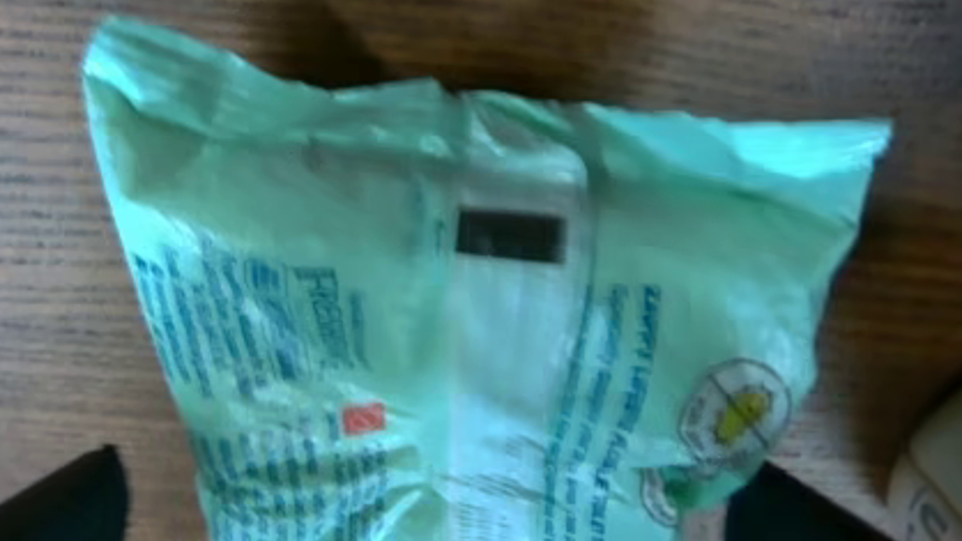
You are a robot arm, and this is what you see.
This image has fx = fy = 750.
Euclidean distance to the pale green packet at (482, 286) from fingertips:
3cm.
